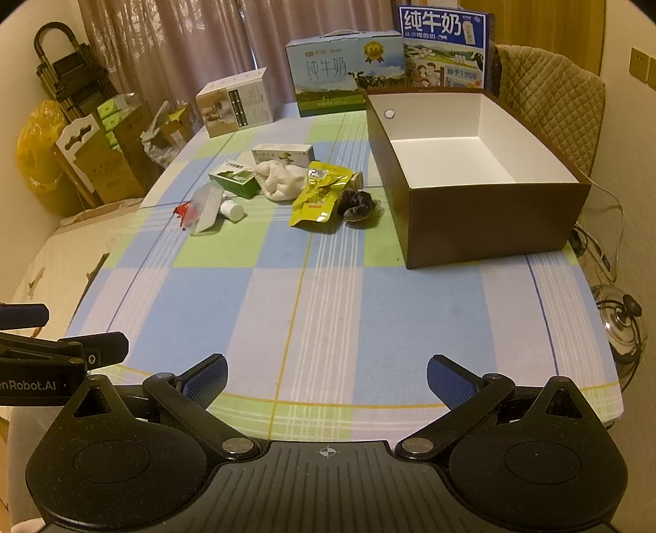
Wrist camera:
Looking at the spot at (x=436, y=470) and the spot at (x=160, y=336), the camera sits closer to the spot at (x=436, y=470).
Of the spot at (x=338, y=234) and the spot at (x=270, y=409), the camera is closer to the spot at (x=270, y=409).
Comparing the spot at (x=135, y=230) and the spot at (x=130, y=163), the smaller distance from the camera belongs to the spot at (x=135, y=230).
From the look of it, the spot at (x=380, y=115) is 0.519 meters from the camera.
The estimated distance from the spot at (x=270, y=409) to the spot at (x=338, y=234) is 0.246 meters.
